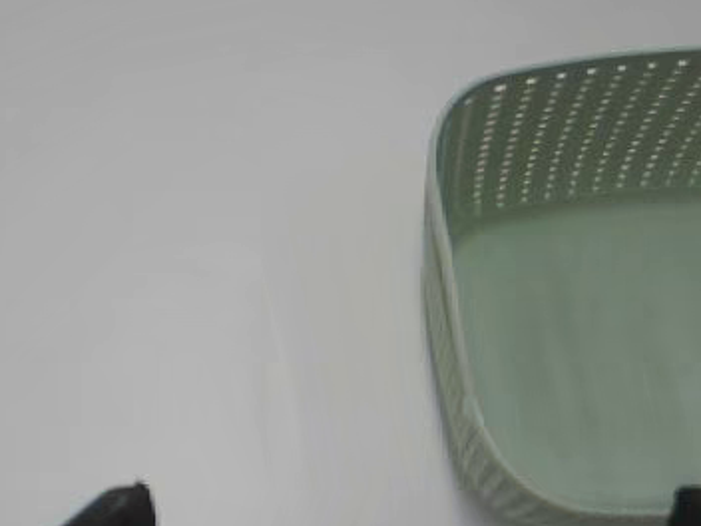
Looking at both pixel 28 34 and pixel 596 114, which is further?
pixel 28 34

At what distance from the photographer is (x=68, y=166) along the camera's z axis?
0.410 m

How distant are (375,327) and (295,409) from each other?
45 mm

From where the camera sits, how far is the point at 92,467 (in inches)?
14.03

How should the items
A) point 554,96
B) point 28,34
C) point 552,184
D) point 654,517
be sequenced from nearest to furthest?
1. point 654,517
2. point 554,96
3. point 552,184
4. point 28,34

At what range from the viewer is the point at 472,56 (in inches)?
17.25

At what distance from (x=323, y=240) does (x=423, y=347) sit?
61 millimetres

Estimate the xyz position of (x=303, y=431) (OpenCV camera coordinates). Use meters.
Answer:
(-0.017, 0.063, 0.363)

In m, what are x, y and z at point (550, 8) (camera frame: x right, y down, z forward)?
(0.092, -0.116, 0.450)

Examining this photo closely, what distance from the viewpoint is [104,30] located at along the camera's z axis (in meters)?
0.439

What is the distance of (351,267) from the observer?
392 millimetres

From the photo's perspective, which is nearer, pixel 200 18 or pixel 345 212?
pixel 345 212

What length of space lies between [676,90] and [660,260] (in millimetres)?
77

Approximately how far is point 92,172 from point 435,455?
0.181 m

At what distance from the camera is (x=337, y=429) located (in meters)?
0.363

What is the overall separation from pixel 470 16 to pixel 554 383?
0.176 metres

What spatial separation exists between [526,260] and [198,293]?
13.2 cm

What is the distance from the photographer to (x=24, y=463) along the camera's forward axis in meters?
0.357

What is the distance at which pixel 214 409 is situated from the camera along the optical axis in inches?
14.40

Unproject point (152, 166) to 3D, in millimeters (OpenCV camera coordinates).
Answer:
(-82, -40, 410)

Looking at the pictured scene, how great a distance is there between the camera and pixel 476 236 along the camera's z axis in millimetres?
398

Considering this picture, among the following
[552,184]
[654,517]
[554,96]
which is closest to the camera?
[654,517]

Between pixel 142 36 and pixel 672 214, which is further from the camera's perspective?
pixel 142 36
